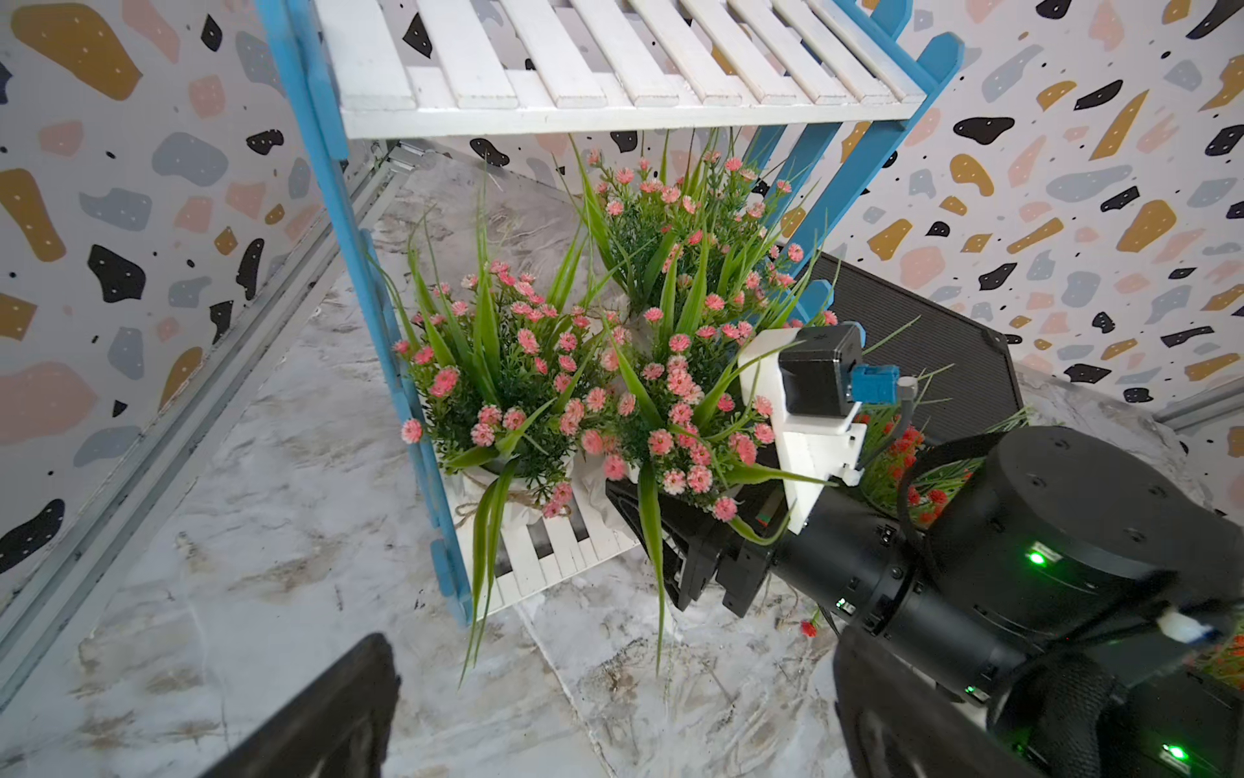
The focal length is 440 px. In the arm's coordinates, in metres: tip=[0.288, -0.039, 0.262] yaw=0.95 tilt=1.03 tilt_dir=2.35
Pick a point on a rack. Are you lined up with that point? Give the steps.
Rack: pixel (844, 74)
Going straight down, the gripper lands at: (519, 672)
Offset right in the picture ≈ 0.103 m
Offset up in the picture ≈ 0.224 m
Picture right, in the arm's axes = (cos(yaw), sin(yaw)) = (cos(0.95), sin(0.95)) = (0.582, 0.813)
Picture up, in the arm's axes = (-sin(yaw), cos(yaw)) = (-0.813, 0.582)
Move = offset right × picture right + offset up × picture up = 0.103 × (0.582, 0.813) + 0.224 × (-0.813, 0.582) = (-0.122, 0.214) m
Goal = tip + move = (0.288, -0.039) + (-0.122, 0.214) = (0.166, 0.175) m
Length of the move = √((-0.122)² + 0.214²) = 0.246 m
Lined up (within 0.02 m)? 0.246 ≥ 0.02, so no
